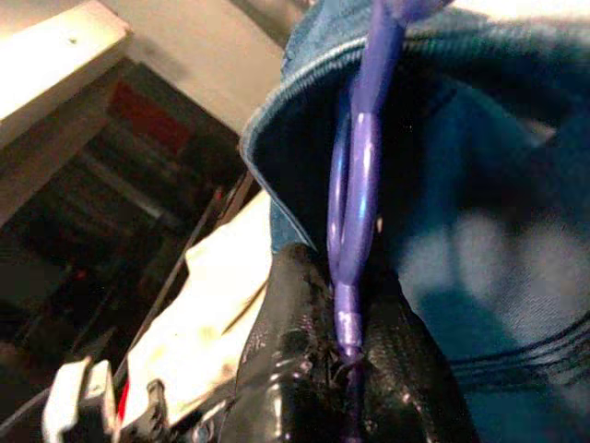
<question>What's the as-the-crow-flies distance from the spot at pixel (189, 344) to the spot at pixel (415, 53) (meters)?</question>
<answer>0.518 m.</answer>
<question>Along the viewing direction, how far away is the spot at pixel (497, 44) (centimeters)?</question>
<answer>6.1 cm.</answer>
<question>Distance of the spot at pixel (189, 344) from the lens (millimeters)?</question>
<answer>511 mm.</answer>
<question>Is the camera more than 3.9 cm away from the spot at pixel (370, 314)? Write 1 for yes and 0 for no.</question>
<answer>1</answer>
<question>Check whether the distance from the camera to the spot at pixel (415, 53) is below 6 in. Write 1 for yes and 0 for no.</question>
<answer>1</answer>
